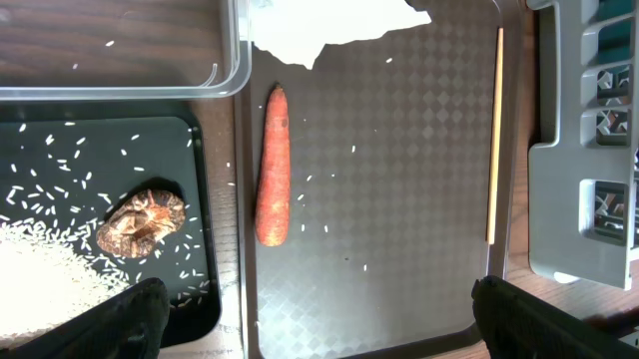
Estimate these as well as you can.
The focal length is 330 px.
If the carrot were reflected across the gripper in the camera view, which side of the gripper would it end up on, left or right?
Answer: right
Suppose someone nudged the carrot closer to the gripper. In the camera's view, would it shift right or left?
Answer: right
